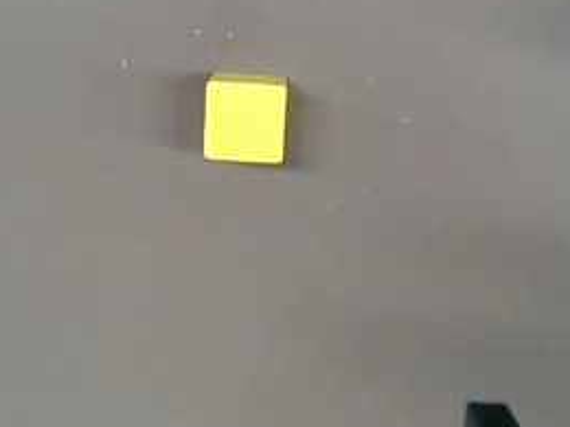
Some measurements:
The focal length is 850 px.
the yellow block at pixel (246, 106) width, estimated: 4.8 centimeters
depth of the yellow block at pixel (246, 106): 52.8 centimeters
